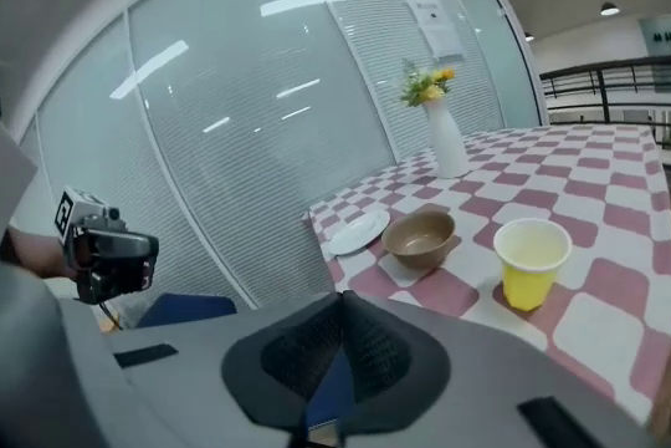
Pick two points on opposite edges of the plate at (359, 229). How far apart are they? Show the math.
Actual span ≈ 17.3 cm
Edge pixels: (331, 252), (388, 214)
Apparent span = √((388 - 331)² + (252 - 214)²) = 69 px
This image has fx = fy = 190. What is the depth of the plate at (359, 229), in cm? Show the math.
Distance = focal length × actual span / apparent span = 190 × 17.3 / 69 = 47.6 cm
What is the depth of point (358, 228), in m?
0.489
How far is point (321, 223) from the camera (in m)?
0.641
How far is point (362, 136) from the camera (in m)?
0.978
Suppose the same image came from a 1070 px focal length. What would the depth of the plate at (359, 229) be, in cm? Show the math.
Distance = focal length × actual span / apparent span = 1070 × 17.3 / 69 = 268.3 cm
